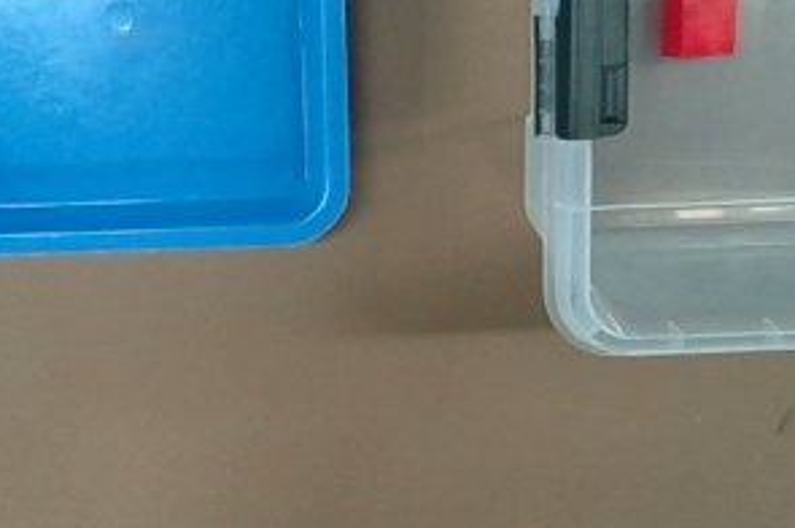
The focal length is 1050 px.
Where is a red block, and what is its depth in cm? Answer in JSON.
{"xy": [699, 9], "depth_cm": 57.9}
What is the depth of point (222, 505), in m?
0.68
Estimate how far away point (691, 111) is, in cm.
62.7
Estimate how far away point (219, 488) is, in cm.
68.0
